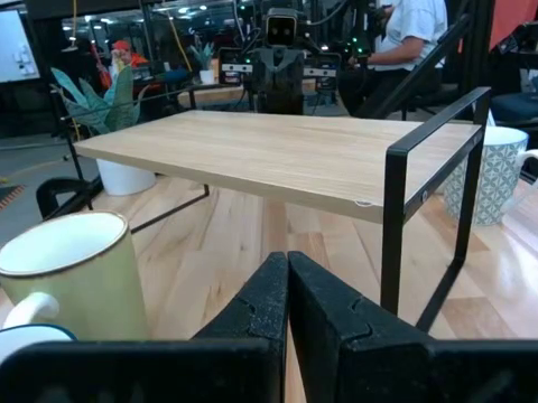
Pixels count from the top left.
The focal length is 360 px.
teleop check: sideways distance from claw to the blue-flowered mug near (x=507, y=155)? Use centimeters.

27.1 to the right

How far in the gripper's pointing direction does the blue-flowered mug near (x=507, y=155) lie beyond the fingertips? Use centimeters.

29.7

